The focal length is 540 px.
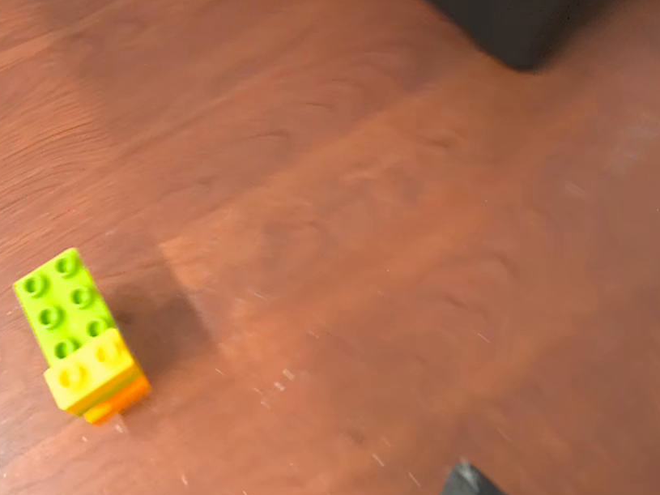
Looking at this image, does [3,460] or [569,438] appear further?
[569,438]

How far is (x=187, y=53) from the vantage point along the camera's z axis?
358mm

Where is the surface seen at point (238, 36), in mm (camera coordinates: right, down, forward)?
(-64, -138, 370)

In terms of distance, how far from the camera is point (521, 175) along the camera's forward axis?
0.364 m

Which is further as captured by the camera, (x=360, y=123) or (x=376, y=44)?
(x=376, y=44)

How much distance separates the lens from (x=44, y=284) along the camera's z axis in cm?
22.4

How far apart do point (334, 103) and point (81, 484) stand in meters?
0.254

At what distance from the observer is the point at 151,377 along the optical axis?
28.1cm

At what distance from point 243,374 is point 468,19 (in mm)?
256

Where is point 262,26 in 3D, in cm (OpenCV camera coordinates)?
(-4.8, -14.6, 37.6)

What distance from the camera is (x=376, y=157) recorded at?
34.9 centimetres

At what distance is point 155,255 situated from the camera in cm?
30.4

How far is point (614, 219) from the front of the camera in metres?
0.364

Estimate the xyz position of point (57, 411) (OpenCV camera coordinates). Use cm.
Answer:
(-14.1, 8.1, 26.6)

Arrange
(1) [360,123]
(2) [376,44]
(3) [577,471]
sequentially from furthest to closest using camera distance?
1. (2) [376,44]
2. (1) [360,123]
3. (3) [577,471]

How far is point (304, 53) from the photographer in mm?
373

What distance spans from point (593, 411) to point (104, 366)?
0.774 ft

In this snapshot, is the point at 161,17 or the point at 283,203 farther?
the point at 161,17

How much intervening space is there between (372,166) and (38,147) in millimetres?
212

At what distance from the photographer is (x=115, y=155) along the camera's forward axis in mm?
323

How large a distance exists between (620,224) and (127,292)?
0.282 meters

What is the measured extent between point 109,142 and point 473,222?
8.75 inches

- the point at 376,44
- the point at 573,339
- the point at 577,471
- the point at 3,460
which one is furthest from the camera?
the point at 376,44
